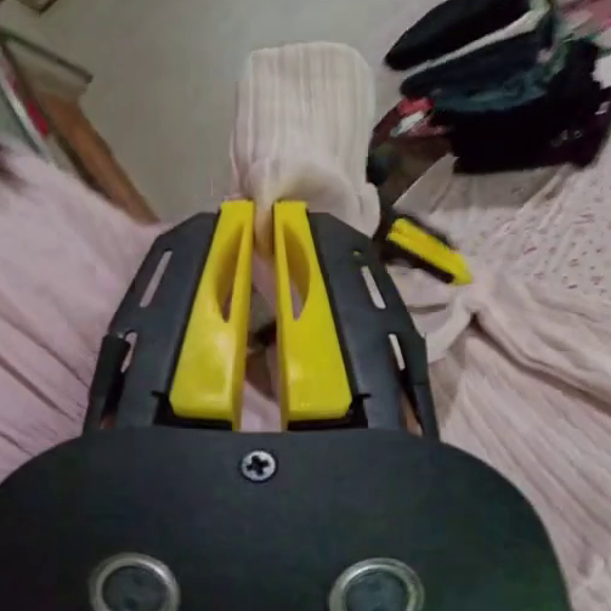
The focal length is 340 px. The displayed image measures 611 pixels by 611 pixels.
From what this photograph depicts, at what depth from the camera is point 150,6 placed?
63.23 inches

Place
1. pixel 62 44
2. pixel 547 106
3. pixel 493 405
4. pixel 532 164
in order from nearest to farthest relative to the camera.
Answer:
pixel 493 405 → pixel 547 106 → pixel 532 164 → pixel 62 44

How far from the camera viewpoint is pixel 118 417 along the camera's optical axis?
0.061 meters

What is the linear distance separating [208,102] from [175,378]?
239.9 centimetres

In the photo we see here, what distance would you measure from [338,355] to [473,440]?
0.384m

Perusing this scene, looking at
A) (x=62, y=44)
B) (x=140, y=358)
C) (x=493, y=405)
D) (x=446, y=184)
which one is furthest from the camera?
(x=62, y=44)

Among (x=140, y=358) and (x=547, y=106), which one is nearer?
(x=140, y=358)

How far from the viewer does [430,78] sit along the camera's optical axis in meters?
0.646

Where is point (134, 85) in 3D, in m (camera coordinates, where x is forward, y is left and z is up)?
(1.841, 1.205, 1.504)

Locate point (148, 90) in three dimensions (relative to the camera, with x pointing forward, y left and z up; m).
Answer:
(1.867, 1.088, 1.459)

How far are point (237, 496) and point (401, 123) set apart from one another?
2342 millimetres

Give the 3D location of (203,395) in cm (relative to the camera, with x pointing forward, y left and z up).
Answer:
(6.7, 2.0, -1.9)

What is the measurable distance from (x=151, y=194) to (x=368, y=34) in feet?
6.350

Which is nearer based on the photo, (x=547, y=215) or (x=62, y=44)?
(x=547, y=215)

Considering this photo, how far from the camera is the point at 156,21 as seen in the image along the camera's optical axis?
1.663 metres

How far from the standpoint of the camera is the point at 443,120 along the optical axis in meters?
0.757

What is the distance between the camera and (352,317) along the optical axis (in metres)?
0.083

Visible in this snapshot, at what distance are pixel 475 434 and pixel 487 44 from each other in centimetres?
66.9

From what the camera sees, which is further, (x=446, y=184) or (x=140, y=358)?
(x=446, y=184)

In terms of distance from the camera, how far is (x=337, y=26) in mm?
1773

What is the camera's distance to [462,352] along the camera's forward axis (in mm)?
470

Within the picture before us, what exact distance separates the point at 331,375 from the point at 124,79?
105.32 inches

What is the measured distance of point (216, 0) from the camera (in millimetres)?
1644
